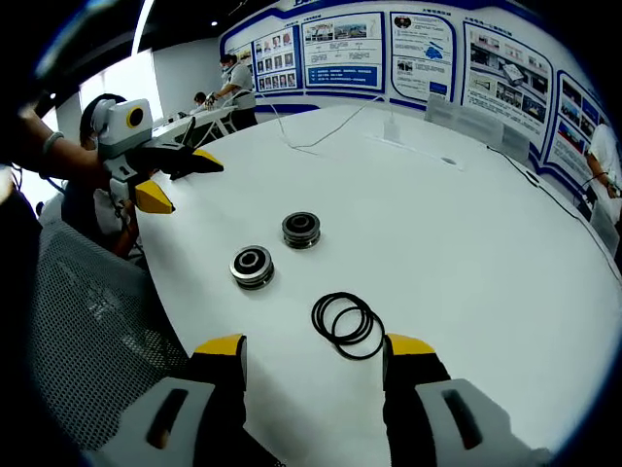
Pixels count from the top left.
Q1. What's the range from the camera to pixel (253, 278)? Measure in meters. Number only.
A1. 0.172

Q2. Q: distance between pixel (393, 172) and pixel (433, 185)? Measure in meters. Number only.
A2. 0.080

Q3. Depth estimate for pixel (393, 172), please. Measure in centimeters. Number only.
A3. 34.8

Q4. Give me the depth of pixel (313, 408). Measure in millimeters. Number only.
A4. 109

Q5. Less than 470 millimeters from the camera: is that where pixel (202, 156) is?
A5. yes

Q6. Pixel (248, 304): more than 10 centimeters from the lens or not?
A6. yes

